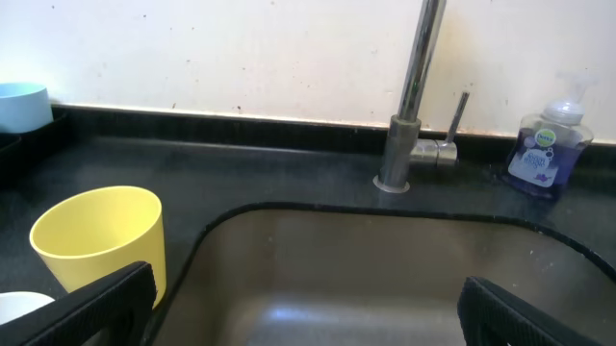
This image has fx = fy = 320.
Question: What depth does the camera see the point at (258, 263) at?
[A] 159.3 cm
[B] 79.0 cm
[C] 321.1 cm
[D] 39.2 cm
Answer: D

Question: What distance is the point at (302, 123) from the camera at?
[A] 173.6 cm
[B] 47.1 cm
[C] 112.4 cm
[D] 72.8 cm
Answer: B

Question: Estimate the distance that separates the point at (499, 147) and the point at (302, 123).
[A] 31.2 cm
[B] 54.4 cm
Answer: A

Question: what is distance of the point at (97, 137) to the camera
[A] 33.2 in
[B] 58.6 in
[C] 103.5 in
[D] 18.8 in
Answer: D

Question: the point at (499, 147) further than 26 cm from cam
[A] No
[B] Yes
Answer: B

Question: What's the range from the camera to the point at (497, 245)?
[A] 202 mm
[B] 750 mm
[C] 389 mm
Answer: C

